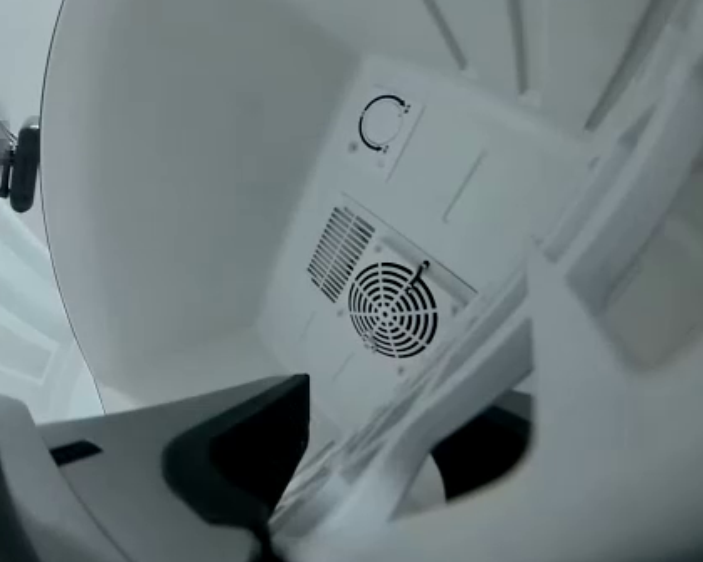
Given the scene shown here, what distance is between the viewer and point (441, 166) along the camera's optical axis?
155 mm

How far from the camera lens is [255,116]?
0.153 metres

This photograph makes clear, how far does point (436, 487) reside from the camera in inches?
7.82

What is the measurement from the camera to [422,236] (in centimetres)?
17.6

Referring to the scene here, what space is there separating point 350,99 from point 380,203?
0.094 metres

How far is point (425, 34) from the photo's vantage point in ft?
0.313

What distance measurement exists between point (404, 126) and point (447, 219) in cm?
7.7

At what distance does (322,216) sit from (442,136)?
126mm

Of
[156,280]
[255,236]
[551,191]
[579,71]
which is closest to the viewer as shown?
[579,71]

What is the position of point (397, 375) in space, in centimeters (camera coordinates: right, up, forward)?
(3.9, -8.2, 21.1)

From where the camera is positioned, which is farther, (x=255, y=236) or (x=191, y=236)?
(x=255, y=236)

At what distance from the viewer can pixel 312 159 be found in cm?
21.3

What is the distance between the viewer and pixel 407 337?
18.8 centimetres

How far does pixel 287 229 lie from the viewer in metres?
0.254

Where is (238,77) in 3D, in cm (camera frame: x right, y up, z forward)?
(-7.4, 12.6, 12.6)

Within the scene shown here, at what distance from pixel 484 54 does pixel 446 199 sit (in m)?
0.092

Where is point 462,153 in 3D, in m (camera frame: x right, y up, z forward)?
(0.073, 0.084, 0.145)

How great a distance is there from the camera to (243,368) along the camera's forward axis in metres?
0.283

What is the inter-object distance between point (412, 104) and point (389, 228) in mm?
95

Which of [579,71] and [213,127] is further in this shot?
[213,127]

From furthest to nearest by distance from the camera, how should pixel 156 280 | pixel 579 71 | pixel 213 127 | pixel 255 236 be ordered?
1. pixel 255 236
2. pixel 156 280
3. pixel 213 127
4. pixel 579 71

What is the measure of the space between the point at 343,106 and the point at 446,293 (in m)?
0.174

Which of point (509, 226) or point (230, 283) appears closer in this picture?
point (509, 226)
